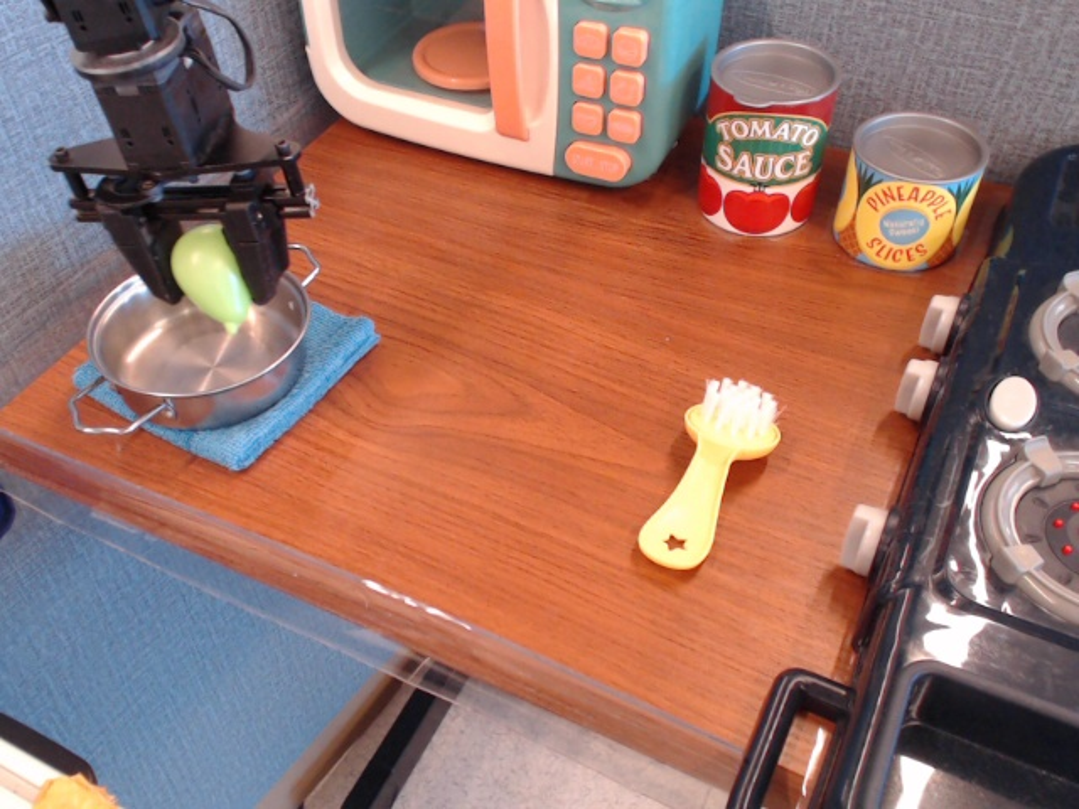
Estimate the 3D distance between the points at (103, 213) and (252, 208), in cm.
6.2
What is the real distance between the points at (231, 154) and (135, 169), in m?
0.037
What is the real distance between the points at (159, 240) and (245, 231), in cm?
4.8
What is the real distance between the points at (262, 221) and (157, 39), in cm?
7.5
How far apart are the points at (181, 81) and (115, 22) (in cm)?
3.2
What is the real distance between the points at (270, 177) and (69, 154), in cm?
7.9
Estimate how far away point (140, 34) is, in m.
0.351
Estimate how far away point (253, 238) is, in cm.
40.4
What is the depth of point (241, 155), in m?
0.390
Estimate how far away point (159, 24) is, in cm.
35.8
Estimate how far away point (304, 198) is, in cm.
39.8
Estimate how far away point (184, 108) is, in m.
0.377
